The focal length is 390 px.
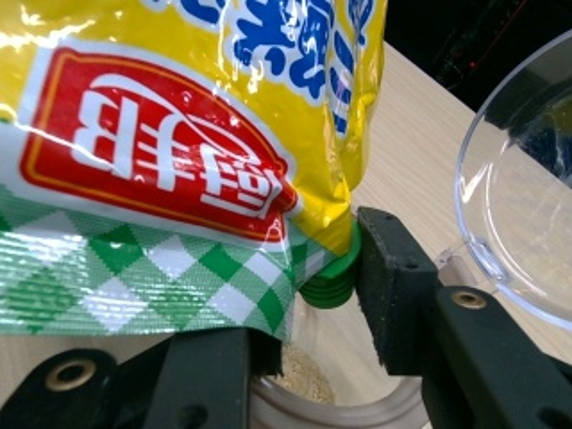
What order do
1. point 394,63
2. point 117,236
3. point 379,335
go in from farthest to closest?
point 394,63
point 379,335
point 117,236

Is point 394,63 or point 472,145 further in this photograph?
point 394,63

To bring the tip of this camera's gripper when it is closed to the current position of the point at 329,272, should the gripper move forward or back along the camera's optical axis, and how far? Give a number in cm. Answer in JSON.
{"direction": "back", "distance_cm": 2.1}

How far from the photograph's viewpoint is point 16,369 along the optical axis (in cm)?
15.2

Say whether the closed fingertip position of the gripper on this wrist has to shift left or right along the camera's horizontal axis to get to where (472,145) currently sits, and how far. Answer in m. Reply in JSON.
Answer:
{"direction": "right", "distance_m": 0.050}

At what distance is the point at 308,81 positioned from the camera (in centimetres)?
8.3

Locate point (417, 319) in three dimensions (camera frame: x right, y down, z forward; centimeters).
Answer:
(2.6, 2.1, 7.6)

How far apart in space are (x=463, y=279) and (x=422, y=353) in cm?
4.7

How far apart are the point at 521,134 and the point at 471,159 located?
1.6cm

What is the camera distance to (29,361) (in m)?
0.15

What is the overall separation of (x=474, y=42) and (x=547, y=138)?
199.2cm

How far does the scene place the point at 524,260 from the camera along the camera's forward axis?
116 mm

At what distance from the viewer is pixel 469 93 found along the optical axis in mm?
1835

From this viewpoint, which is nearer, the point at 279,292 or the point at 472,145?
the point at 279,292

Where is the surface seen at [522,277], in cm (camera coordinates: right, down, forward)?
(7.0, 1.9, 11.3)

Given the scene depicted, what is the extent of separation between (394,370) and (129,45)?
0.254 feet

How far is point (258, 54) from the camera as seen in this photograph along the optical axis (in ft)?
0.22

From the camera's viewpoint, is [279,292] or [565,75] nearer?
[279,292]

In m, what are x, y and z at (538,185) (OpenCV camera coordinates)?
(0.078, -0.009, 0.119)

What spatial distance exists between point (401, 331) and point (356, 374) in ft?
0.45

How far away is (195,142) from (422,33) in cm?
173.3

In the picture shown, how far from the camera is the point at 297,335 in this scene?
20.4 cm

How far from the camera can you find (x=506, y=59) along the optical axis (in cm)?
169.9

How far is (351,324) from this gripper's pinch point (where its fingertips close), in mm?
123

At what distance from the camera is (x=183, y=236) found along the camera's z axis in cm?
6.4

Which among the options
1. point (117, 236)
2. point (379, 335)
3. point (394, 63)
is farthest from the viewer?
point (394, 63)

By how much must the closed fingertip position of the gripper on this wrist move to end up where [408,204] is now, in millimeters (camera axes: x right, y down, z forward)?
(91, -15, 206)
